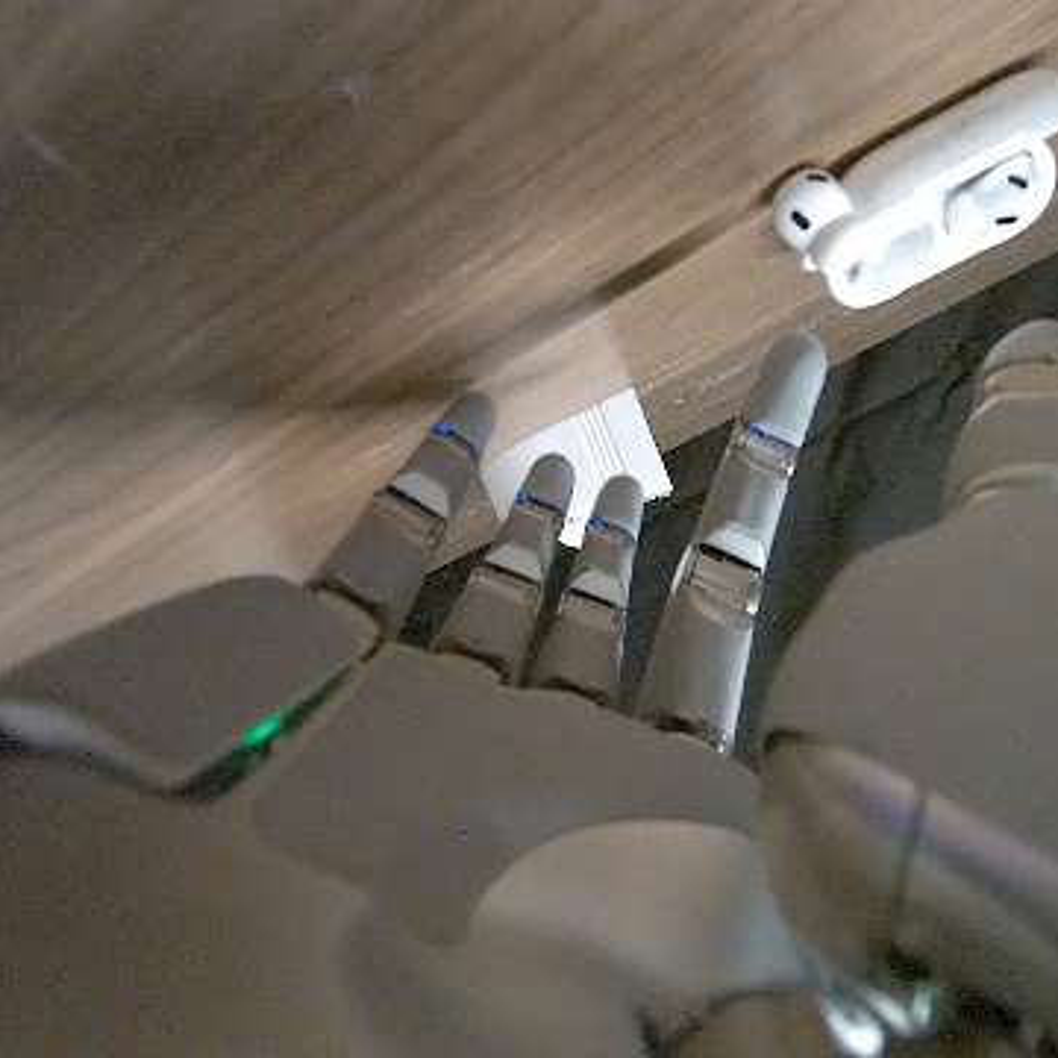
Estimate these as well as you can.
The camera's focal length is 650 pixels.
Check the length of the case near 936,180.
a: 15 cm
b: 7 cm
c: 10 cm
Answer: b: 7 cm
